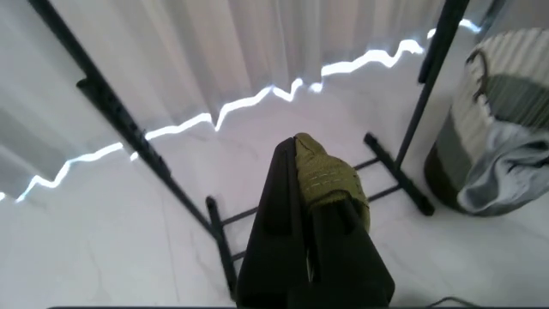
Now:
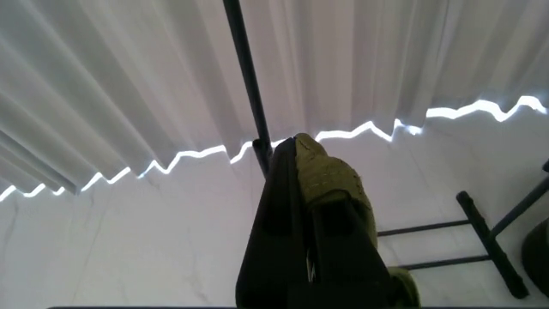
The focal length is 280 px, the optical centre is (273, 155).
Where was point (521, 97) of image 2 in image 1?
[401, 42]
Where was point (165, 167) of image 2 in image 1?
[52, 180]
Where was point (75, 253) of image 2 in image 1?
out of view
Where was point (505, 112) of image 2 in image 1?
[392, 56]
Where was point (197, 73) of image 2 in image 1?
[53, 53]
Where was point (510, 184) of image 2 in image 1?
[406, 119]
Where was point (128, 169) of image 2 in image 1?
out of view
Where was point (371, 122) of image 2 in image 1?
[270, 86]
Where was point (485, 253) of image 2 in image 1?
[396, 183]
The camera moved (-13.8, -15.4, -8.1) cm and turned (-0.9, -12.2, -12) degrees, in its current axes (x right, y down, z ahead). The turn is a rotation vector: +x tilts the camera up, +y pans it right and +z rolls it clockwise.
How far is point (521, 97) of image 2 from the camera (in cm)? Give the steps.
Same point in image 1: (401, 42)
Lens distortion: small
With the camera's turn undone = (401, 42) rotated by (0.9, 12.2, 12) degrees = (509, 60)
Disparity in y = 60 - 97 = -37 px
Pixels from centre = 60 - 155 = -95 px
Depth = (focal length * move down - pixels from centre * move ahead) / disparity = (280 * (-15.4) - (-95) * (-8.1)) / (-37) = (-4312 - 769.5) / (-37) = -5081.5 / (-37) = 137.3 cm
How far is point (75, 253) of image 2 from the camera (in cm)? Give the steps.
Same point in image 1: out of view, so can't triangulate
Depth by eye: about 130.8 cm
